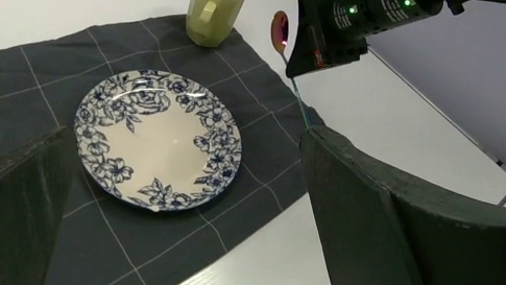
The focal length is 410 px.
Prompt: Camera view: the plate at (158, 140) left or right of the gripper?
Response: left

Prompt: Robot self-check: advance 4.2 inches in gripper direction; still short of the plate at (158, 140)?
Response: yes

